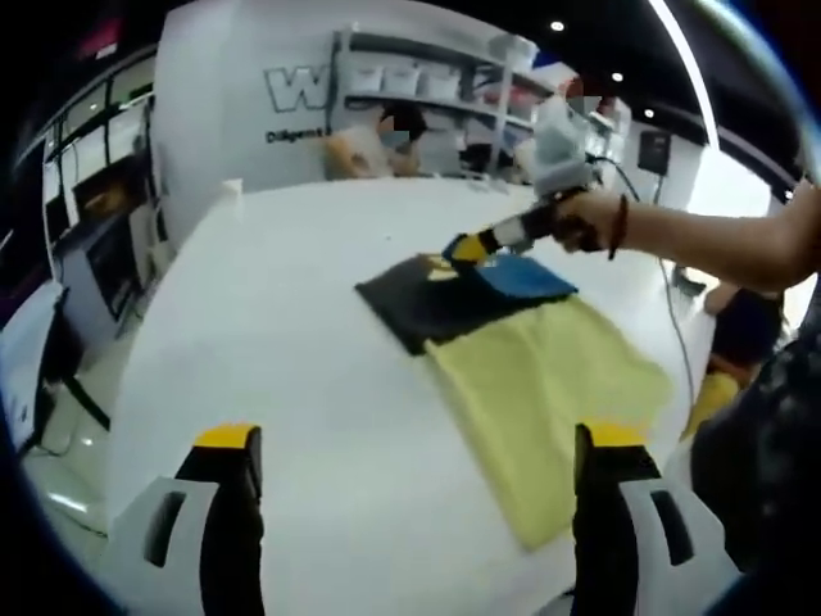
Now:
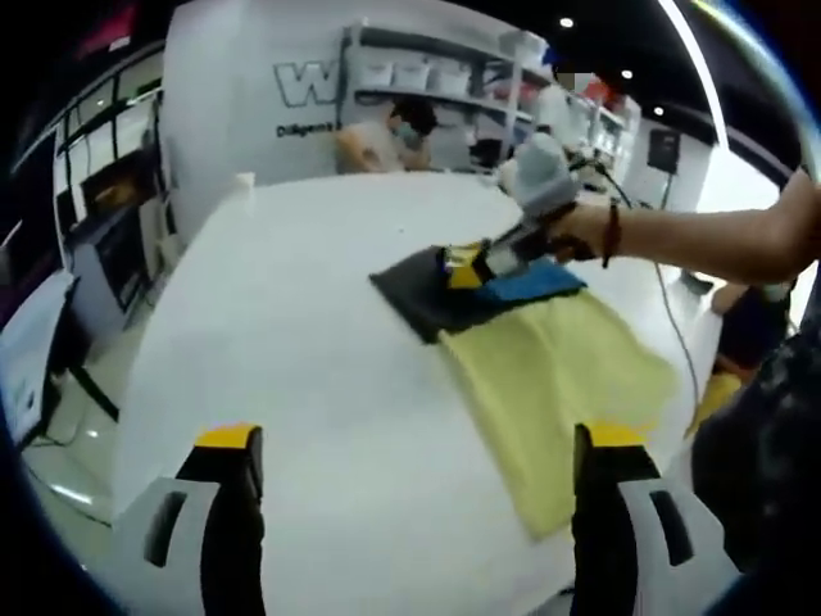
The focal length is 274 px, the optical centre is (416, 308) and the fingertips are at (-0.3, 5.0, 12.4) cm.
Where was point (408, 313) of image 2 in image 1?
[394, 324]
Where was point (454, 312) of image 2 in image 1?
[441, 321]
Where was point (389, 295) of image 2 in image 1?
[375, 305]
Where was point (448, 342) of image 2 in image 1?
[434, 352]
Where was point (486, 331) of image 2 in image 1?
[473, 341]
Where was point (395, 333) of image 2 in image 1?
[381, 343]
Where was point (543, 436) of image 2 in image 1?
[531, 445]
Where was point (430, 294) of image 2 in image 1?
[416, 303]
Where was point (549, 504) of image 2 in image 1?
[538, 514]
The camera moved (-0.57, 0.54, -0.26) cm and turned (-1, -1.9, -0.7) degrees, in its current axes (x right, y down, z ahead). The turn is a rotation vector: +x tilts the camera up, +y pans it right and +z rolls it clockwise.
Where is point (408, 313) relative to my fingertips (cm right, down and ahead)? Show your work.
Same point in image 1: (394, 324)
Lens distortion: small
Without the rotation = (394, 324) rotated by (1, 1.9, 0.7) degrees = (403, 319)
Disparity in y = 319 - 313 = 6 px, too small to triangulate
Depth by eye ≈ 33.7 cm
Right of the camera = (x - centre x) · depth / focal length = (408 - 416) · 33.7 / 274 = -1.0 cm
Down from the camera = (y - centre y) · depth / focal length = (313 - 308) · 33.7 / 274 = 0.6 cm
Offset = (right, down, depth) - fingertips = (-1.0, 0.6, 33.7) - (-0.3, 5.0, 12.4) = (-0.7, -4.4, 21.3) cm
If I closed now, would that point be between the fingertips? no
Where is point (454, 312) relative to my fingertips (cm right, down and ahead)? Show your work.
Same point in image 1: (441, 321)
Lens distortion: small
Without the rotation = (441, 321) rotated by (1, 1.9, 0.7) degrees = (450, 317)
Disparity in y = 317 - 312 = 5 px, too small to triangulate
Depth by eye ≈ 34.6 cm
Right of the camera = (x - centre x) · depth / focal length = (454 - 416) · 34.6 / 274 = 4.8 cm
Down from the camera = (y - centre y) · depth / focal length = (312 - 308) · 34.6 / 274 = 0.5 cm
Offset = (right, down, depth) - fingertips = (4.8, 0.5, 34.6) - (-0.3, 5.0, 12.4) = (5.1, -4.5, 22.2) cm
If I closed now, would that point be between the fingertips? no
